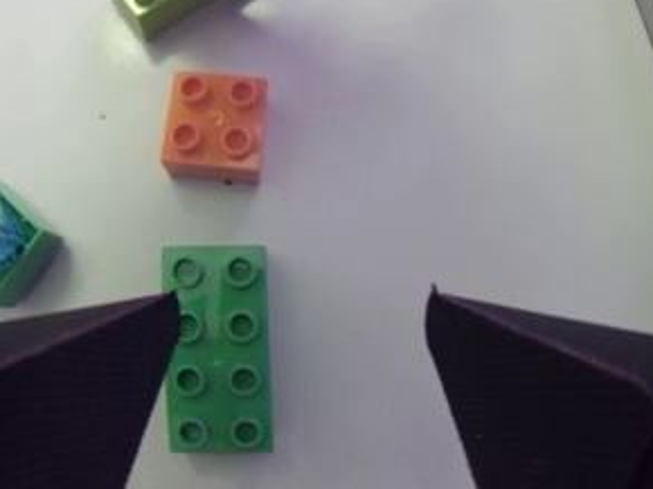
**Please check if the orange square brick near (x=219, y=100)'s width goes beyond 2 inches.**
nope

